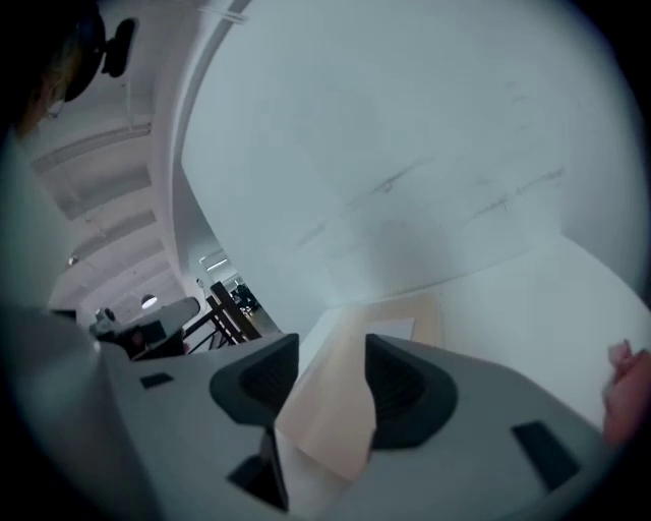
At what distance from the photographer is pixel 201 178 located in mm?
716

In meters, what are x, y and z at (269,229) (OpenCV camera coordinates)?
(-0.242, -0.117, 0.591)

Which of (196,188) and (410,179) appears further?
(196,188)

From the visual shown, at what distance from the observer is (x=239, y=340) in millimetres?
2840

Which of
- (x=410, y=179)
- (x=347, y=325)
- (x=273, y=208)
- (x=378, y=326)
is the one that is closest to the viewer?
(x=410, y=179)

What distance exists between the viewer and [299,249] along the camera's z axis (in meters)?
0.555

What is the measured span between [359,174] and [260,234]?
1.578 feet

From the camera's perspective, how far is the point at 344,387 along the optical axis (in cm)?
25.9

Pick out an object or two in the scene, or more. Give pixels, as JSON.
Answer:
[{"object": "envelope", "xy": [331, 413]}]

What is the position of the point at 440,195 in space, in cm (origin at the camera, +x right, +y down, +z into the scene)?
(24.3, -13.6, 27.7)

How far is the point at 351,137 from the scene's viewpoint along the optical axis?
0.311m

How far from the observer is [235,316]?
1.819 meters

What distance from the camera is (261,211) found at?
56.9 centimetres

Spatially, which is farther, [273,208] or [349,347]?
[273,208]

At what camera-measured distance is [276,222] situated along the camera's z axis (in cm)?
55.5

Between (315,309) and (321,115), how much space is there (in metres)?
0.702

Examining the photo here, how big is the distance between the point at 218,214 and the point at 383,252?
0.906m

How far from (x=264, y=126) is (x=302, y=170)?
0.224m
